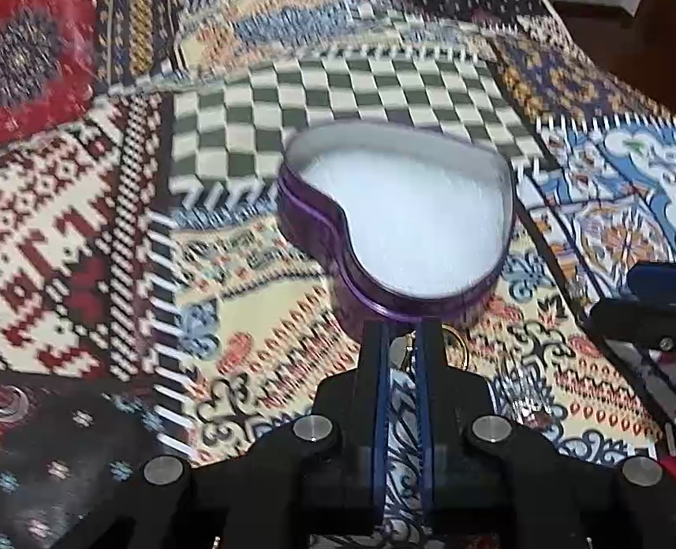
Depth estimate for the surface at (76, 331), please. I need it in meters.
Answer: 0.179 m
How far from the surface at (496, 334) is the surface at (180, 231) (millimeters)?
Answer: 139 mm
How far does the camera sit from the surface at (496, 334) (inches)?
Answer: 7.2 in
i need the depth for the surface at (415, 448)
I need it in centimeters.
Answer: 14.9 cm
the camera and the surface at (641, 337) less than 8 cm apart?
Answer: no
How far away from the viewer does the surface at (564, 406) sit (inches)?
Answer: 6.2 in
